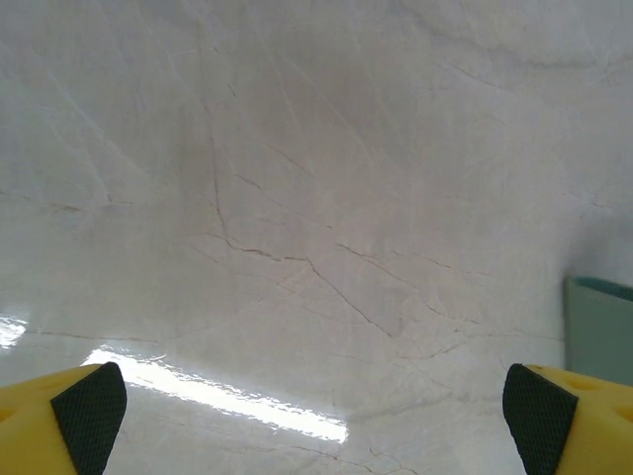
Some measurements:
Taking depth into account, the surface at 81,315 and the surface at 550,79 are 24.1cm apart.
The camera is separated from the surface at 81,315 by 14.8cm.
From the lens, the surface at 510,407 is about 9.0cm away.
